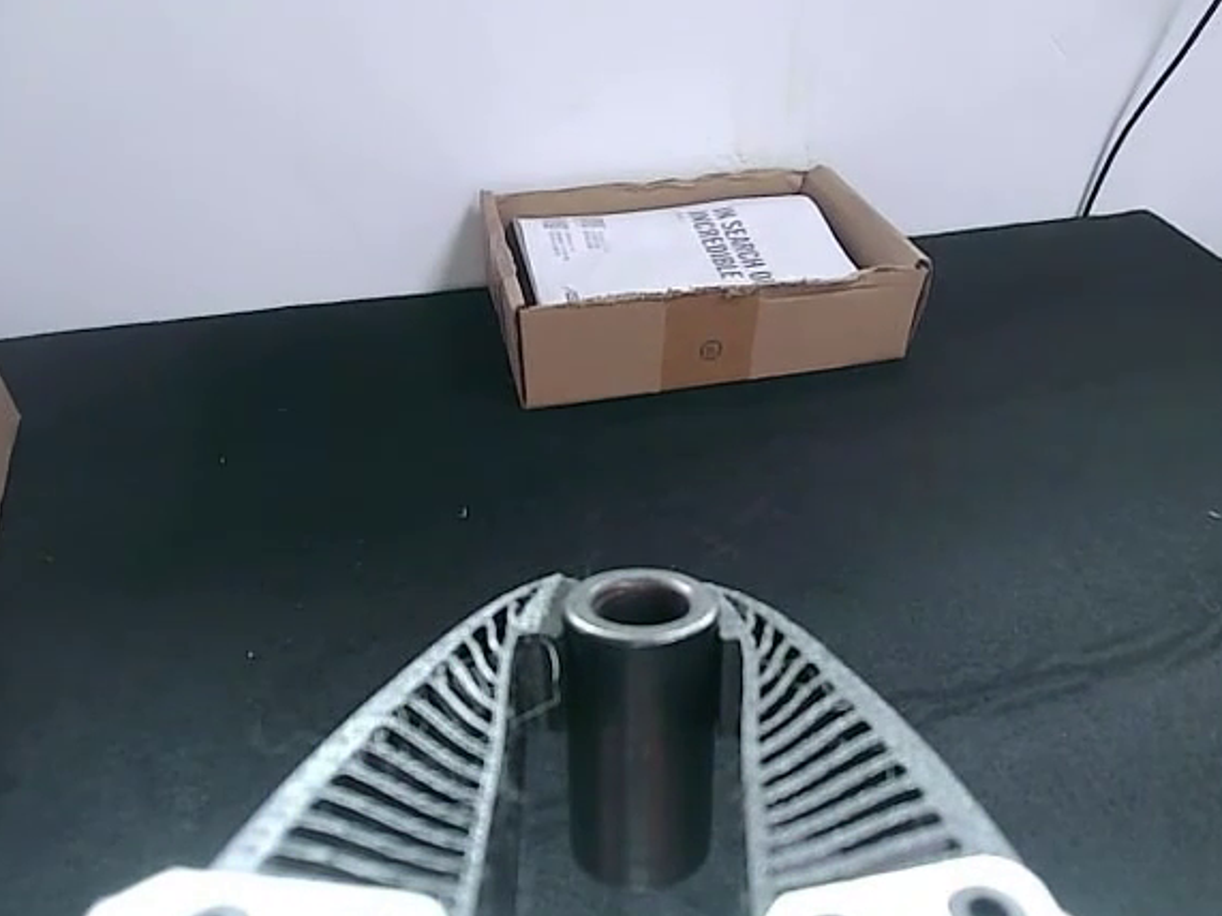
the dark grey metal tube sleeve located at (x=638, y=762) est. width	1.9 centimetres
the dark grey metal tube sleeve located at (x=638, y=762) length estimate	4.1 centimetres
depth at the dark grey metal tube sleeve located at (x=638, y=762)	11.8 centimetres
